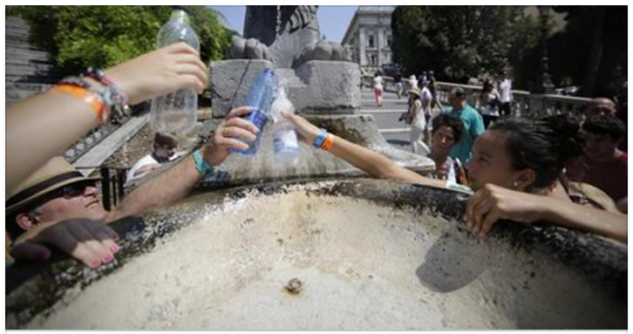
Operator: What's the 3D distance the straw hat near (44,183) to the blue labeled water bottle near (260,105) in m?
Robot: Looks like 0.6 m.
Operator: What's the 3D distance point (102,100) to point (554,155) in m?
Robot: Looks like 1.1 m.
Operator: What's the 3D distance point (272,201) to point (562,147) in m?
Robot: Looks like 0.8 m.
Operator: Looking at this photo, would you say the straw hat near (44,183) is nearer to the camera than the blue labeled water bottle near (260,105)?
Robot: yes
